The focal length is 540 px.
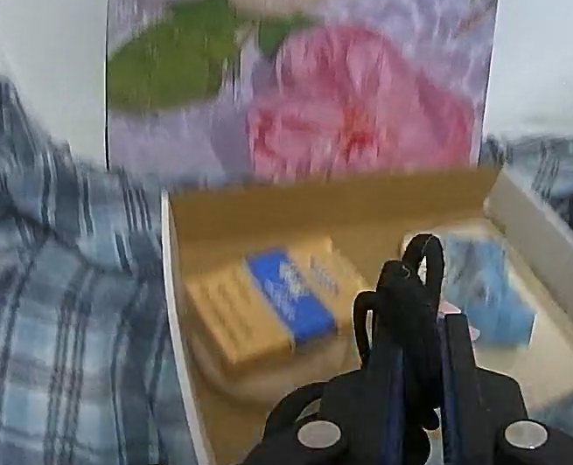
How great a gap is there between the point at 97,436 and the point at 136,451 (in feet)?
0.090

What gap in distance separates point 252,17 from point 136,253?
182 millimetres

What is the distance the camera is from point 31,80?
44.6 cm

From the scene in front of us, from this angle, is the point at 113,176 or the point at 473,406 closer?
the point at 473,406

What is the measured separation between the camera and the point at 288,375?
257mm

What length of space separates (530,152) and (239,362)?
0.332 metres

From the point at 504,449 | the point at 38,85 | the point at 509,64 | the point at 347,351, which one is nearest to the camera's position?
the point at 504,449

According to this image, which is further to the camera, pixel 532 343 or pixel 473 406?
pixel 532 343

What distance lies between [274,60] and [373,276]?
0.560 ft

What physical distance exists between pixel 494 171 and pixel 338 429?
1.063ft

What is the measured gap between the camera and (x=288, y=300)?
0.266 metres

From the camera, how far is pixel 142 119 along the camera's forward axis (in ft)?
1.267

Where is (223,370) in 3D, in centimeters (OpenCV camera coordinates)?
(-3.1, 6.4, 24.6)

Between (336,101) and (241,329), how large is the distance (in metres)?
0.210

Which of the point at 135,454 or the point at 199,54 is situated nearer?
the point at 135,454

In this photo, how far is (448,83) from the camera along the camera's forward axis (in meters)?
0.392

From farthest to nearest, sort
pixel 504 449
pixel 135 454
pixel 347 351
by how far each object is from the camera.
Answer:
pixel 347 351
pixel 135 454
pixel 504 449

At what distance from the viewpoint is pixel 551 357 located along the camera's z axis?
280 millimetres

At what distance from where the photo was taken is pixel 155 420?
0.806ft

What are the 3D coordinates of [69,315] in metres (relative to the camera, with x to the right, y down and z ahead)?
(-0.128, 0.049, 0.294)

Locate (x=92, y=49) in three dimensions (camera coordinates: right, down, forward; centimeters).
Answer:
(-17.9, -15.4, 43.7)

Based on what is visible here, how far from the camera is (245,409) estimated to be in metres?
0.256

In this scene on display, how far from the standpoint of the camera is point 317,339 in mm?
259
